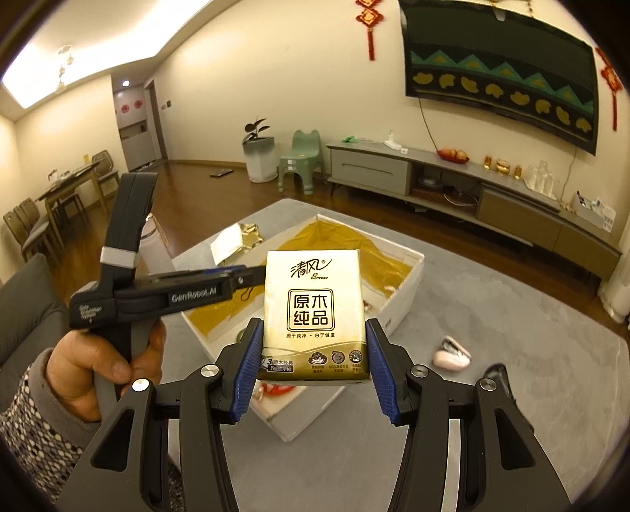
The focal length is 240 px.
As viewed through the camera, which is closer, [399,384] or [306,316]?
[399,384]

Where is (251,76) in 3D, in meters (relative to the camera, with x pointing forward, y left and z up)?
(2.028, 0.656, 1.996)

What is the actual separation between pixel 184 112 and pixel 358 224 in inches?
161.24

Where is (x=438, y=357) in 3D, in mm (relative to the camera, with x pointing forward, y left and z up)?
(306, -188, -143)

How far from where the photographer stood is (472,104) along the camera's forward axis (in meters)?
1.035

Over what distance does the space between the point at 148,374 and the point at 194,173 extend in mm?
3632

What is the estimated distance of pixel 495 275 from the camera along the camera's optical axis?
0.455m

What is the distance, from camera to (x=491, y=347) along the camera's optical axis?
31.9 centimetres

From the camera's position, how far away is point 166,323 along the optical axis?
417mm

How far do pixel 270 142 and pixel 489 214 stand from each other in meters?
2.000

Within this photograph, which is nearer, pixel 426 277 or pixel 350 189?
pixel 426 277

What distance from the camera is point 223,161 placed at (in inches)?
123.75

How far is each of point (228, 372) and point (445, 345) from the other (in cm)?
35.3

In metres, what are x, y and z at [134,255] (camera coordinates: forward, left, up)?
(0.128, 0.115, 0.003)

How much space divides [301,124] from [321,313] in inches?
91.85

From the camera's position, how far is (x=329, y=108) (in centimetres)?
178.4

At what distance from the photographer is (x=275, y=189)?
220.6cm

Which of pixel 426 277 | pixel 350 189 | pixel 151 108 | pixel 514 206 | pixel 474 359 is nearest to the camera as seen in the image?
pixel 474 359

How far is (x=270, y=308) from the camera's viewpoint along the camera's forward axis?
4.71 inches

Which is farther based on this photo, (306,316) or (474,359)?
(474,359)

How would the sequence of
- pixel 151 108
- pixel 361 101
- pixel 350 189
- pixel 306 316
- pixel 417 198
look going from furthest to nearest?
1. pixel 151 108
2. pixel 350 189
3. pixel 361 101
4. pixel 417 198
5. pixel 306 316

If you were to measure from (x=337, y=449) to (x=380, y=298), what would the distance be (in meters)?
0.279

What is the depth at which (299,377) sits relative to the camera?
102 mm
